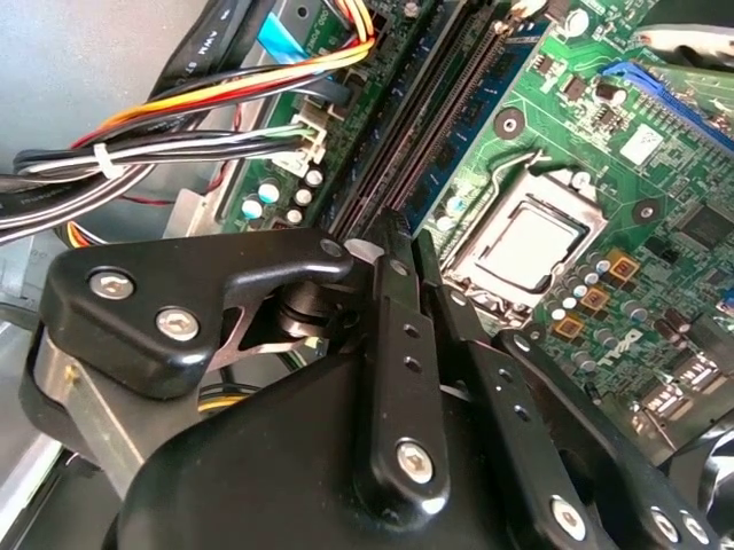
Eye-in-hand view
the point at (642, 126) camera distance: 174 mm
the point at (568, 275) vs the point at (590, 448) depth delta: 108 mm
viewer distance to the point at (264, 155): 137 mm
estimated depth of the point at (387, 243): 141 mm
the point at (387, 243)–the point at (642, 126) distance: 116 mm
